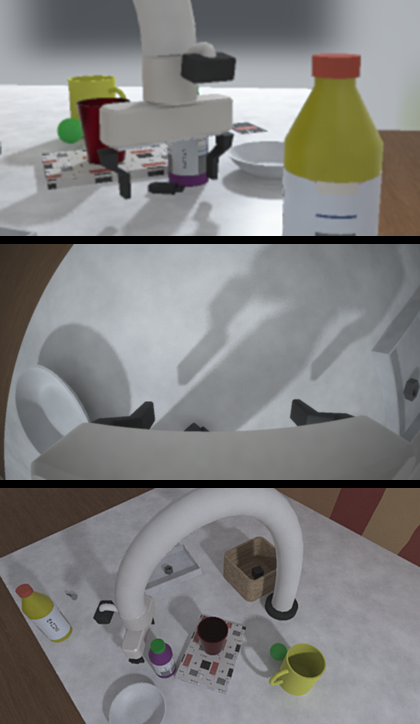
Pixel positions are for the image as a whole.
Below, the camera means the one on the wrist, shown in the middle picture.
sideways move to the bowl (cm; use signs: + is right):
-19
sideways move to the nut (cm; count right as positive):
25
remaining fingertip advance to the nut (cm):
1
distance camera to the bowl (cm):
15
